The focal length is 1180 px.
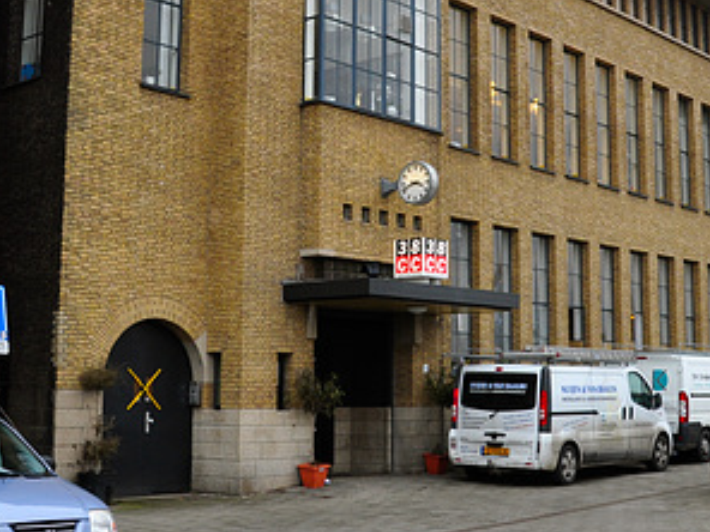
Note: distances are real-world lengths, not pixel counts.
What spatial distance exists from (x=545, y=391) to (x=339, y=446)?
4.70 m

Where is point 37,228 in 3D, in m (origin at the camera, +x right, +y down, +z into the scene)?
(-5.00, -0.60, 18.87)

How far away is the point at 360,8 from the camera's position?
2243cm

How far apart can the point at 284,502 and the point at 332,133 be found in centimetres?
663

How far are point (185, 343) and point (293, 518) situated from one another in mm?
4805

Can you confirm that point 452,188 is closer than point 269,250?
No

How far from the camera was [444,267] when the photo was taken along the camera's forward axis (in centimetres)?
2142

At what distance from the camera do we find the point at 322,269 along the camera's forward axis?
2146 cm

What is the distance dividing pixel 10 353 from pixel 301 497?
513 centimetres

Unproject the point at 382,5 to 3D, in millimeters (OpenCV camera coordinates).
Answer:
(545, -5107, 22887)

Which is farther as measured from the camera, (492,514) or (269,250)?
(269,250)

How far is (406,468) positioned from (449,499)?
432 cm

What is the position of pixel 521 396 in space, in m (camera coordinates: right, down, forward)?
(2.94, 2.29, 20.80)

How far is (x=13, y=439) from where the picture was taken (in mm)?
10401

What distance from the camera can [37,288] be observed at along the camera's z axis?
1866 centimetres

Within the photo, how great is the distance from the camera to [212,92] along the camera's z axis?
21.1 meters

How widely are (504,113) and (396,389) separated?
7.67 m

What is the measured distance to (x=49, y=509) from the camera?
9.03m

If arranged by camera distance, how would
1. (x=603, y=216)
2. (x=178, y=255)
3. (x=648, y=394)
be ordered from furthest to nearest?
(x=603, y=216) → (x=648, y=394) → (x=178, y=255)

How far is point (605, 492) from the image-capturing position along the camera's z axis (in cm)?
1996

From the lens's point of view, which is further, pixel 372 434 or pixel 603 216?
pixel 603 216

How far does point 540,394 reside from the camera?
812 inches

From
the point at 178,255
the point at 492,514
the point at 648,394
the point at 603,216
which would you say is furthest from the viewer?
the point at 603,216
